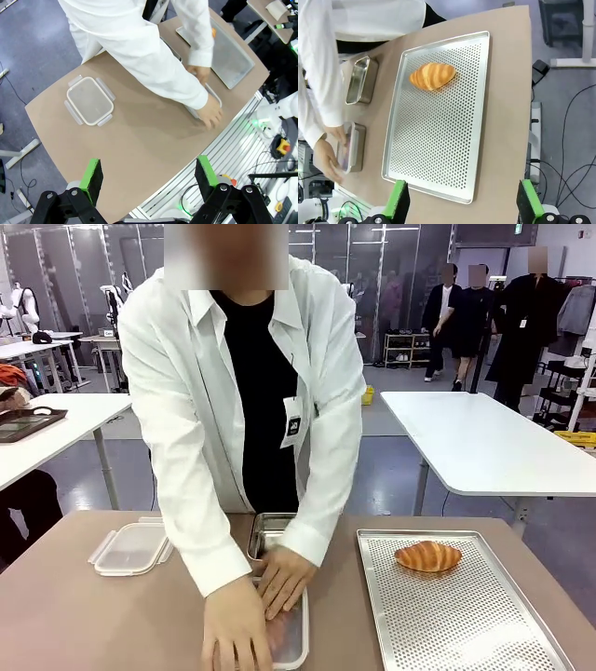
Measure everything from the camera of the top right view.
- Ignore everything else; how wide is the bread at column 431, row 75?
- 7.1 centimeters
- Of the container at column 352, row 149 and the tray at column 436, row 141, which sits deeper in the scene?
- the container
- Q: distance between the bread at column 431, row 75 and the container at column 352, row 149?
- 37.3 centimeters
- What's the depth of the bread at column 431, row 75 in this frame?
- 46.1 centimeters
